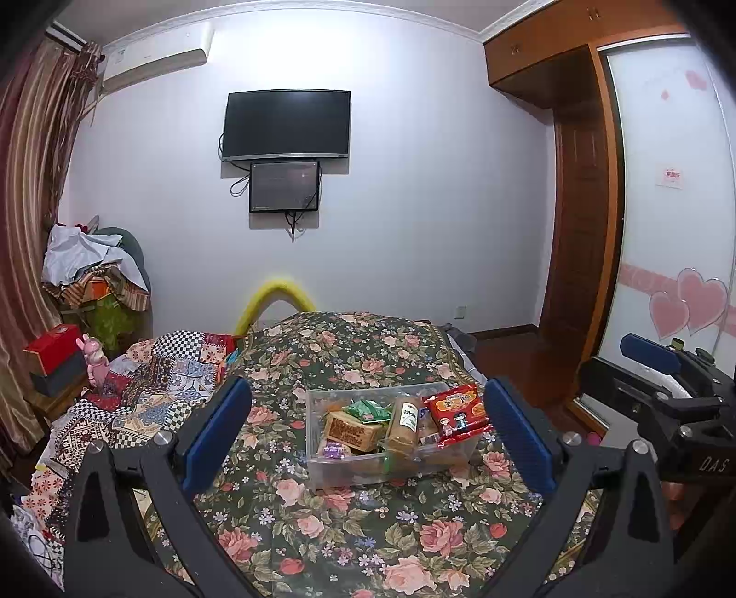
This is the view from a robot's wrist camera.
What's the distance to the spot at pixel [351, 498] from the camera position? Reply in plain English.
It's 32.0 centimeters away.
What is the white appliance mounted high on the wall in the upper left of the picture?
An air conditioner.
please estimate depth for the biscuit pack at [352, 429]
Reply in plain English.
Maybe 35.9 centimeters.
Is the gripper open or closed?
It is open.
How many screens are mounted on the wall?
There are two screens mounted on the wall.
